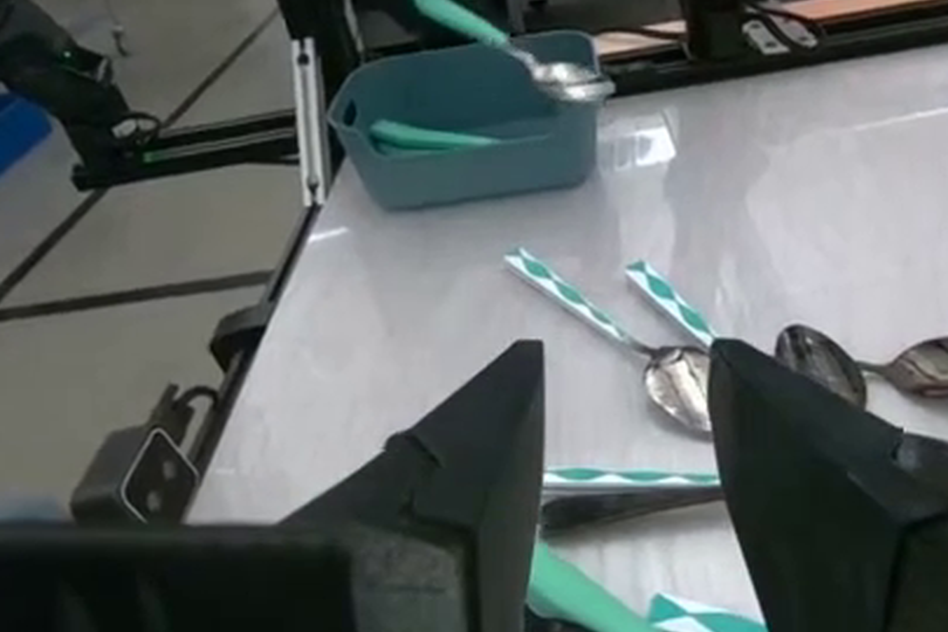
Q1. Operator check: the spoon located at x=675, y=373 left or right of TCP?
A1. right

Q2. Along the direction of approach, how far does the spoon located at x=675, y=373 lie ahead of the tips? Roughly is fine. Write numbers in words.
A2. two hundred forty-one millimetres

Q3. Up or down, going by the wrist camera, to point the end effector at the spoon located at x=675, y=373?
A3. down

